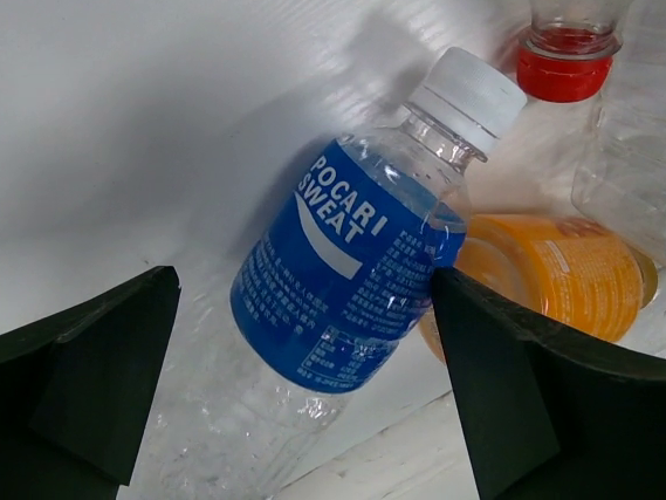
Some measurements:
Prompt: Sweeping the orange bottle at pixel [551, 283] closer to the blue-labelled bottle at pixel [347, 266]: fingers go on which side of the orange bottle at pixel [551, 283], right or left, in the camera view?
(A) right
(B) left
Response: (A) right

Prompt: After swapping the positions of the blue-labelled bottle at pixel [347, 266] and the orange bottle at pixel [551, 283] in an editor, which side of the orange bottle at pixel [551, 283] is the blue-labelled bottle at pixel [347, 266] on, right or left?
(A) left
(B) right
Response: (B) right

